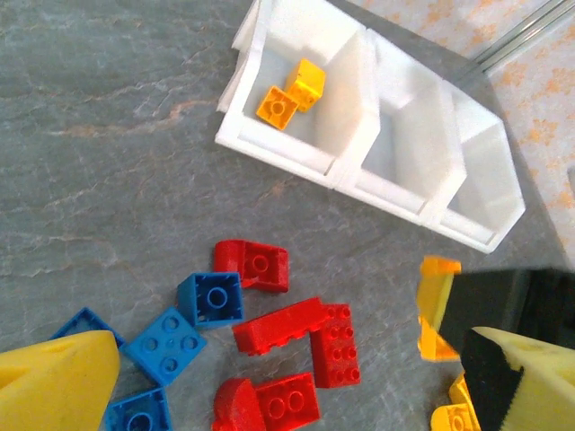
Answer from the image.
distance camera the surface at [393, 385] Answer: Somewhere near 319 millimetres.
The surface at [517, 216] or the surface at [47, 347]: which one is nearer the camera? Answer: The surface at [47, 347] is the nearer one.
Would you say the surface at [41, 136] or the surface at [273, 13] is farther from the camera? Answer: My answer is the surface at [273, 13].
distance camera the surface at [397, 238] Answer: Roughly 398 millimetres.
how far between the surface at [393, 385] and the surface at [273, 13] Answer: That's roughly 382 millimetres.
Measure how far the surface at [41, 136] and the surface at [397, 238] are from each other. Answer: About 345 millimetres, straight-line.
